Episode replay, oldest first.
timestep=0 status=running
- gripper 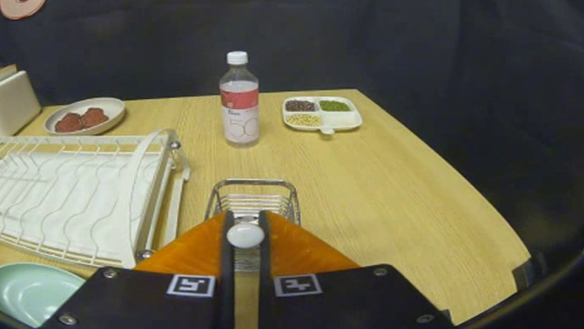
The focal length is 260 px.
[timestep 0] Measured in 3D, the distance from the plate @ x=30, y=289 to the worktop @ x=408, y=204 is 46.5cm.
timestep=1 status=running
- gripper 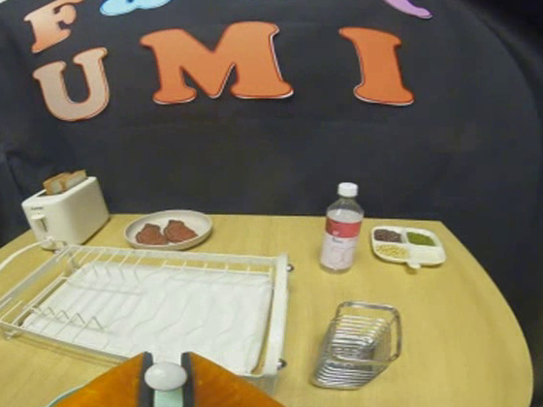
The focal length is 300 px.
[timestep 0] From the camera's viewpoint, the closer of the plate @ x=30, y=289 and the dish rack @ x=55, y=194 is the plate.
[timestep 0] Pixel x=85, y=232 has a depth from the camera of 22.8cm.
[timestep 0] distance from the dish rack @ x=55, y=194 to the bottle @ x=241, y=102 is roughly 31.3cm
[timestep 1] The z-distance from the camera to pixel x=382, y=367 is 30.2cm.
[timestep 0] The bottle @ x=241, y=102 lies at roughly 37.7cm from the camera.
